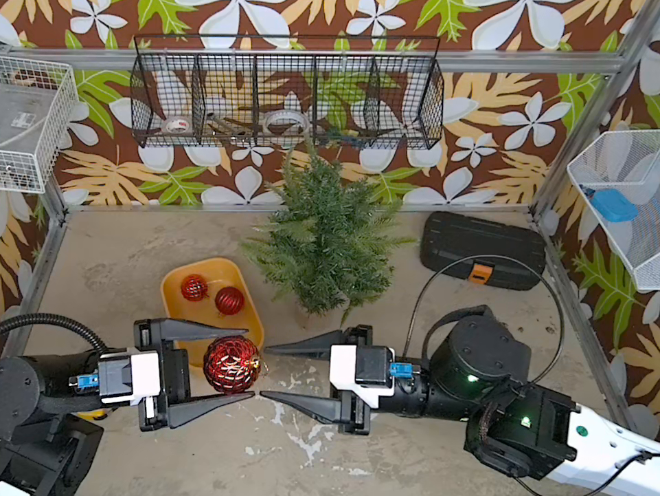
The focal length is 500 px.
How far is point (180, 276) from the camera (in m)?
1.049
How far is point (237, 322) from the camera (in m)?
1.036
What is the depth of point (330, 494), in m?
0.827
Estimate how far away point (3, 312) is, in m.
1.041
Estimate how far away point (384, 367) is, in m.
0.388
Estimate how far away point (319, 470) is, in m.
0.847
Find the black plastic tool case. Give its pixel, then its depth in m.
(448, 240), 1.101 m
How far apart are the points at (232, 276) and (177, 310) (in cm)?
13.8
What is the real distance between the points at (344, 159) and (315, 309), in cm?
45.5
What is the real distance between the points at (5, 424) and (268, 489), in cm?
53.1
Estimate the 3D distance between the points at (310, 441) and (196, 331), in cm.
49.9
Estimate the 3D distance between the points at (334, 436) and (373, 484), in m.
0.099
